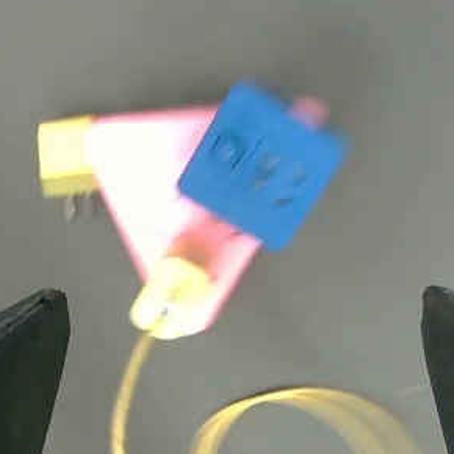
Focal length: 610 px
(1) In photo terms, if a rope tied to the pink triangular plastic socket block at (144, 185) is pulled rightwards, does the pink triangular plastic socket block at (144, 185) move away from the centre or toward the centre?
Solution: toward the centre
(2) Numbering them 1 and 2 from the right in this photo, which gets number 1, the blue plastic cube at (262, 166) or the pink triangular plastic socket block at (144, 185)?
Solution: the blue plastic cube
